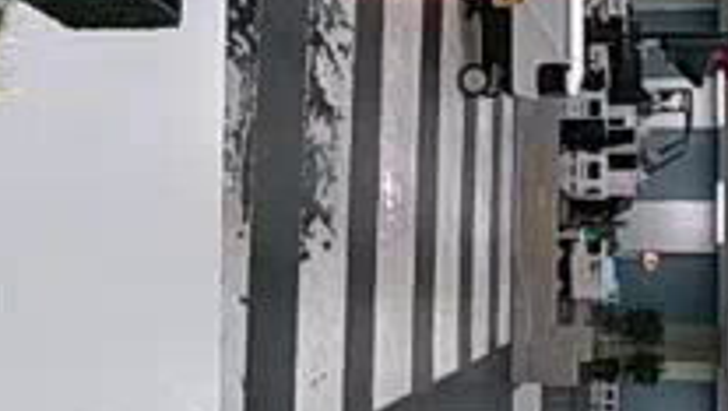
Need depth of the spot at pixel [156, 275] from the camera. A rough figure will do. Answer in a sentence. The depth is 0.5 m.
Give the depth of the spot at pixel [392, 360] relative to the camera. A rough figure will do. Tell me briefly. About 3.4 m.
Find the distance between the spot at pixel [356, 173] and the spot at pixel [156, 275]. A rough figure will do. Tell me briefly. Around 2.5 m, point to point.
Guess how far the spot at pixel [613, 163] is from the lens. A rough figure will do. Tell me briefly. 9.6 m.
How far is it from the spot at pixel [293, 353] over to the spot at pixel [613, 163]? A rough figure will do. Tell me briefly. approx 8.0 m
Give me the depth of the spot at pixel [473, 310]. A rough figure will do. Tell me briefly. Close to 4.9 m.
